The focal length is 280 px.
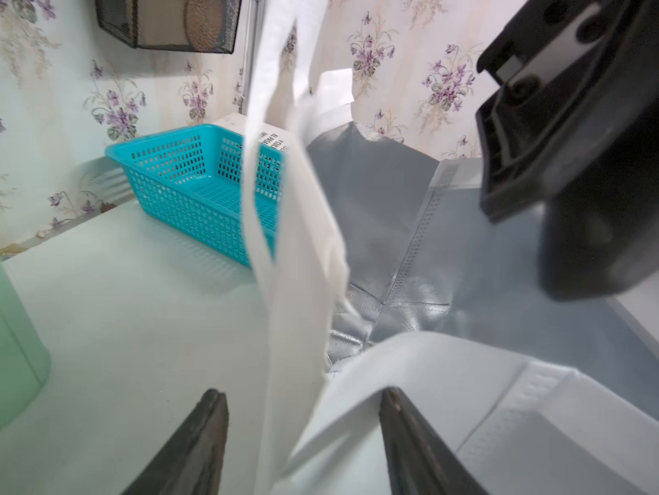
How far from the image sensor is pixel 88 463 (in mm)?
221

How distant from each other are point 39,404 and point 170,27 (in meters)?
0.490

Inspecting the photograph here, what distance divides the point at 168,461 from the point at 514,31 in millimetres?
175

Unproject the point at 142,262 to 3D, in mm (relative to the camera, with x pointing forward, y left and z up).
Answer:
(391, 280, -21)

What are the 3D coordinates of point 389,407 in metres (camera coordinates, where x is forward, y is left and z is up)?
(0.090, -0.018, -0.047)

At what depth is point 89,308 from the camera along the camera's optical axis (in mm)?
317

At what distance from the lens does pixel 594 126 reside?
6.6 cm

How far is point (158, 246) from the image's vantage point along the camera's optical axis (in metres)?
0.422

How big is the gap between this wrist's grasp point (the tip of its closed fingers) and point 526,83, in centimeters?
13.2

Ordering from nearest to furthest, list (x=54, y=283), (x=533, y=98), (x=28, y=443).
(x=533, y=98)
(x=28, y=443)
(x=54, y=283)

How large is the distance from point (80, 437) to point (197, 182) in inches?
18.34

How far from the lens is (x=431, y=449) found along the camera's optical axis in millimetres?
69

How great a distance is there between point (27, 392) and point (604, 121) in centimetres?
40.1

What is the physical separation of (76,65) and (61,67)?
23 millimetres

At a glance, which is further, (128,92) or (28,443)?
(128,92)

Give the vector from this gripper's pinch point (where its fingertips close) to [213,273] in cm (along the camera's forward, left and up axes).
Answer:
(32.0, 17.3, 1.2)

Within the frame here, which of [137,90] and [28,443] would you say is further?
[137,90]

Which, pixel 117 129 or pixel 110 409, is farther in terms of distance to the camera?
pixel 117 129

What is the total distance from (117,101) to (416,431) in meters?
0.624

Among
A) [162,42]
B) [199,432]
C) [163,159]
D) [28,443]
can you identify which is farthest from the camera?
[163,159]

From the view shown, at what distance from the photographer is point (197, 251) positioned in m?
0.441

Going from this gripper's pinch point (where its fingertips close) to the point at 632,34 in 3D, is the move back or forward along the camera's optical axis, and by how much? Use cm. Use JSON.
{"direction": "back", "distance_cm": 2.5}

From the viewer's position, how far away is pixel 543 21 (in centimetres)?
10.8

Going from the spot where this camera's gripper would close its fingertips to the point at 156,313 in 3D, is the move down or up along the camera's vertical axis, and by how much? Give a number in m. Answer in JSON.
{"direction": "down", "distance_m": 0.030}

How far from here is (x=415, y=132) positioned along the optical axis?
2.623 ft

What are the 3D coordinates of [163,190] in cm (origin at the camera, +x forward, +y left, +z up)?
(40.0, 25.3, 8.1)

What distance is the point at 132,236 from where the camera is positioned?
1.383 feet
